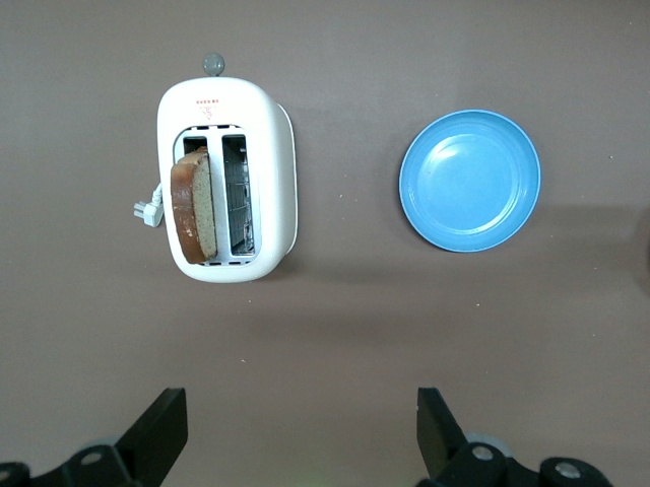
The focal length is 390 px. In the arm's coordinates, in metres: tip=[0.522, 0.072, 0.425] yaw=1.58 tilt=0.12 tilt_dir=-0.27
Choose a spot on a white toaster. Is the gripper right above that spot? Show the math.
White toaster: at (267, 163)
Going straight down, the gripper lands at: (331, 229)
Gap right in the picture ≈ -0.062 m
Gap up in the picture ≈ 0.097 m
Picture right, in the arm's axes = (cos(yaw), sin(yaw)) = (cos(1.58), sin(1.58)) = (-0.009, 1.000)
Picture up, in the arm's axes = (-sin(yaw), cos(yaw)) = (-1.000, -0.009)
Move = gap right × picture right + gap up × picture up = -0.062 × (-0.009, 1.000) + 0.097 × (-1.000, -0.009) = (-0.096, -0.063) m
Goal = tip + move = (0.522, 0.072) + (-0.096, -0.063) = (0.426, 0.009) m
Distance to move = √((-0.096)² + (-0.063)²) = 0.115 m
Lined up (within 0.02 m)? 0.115 ≥ 0.02, so no
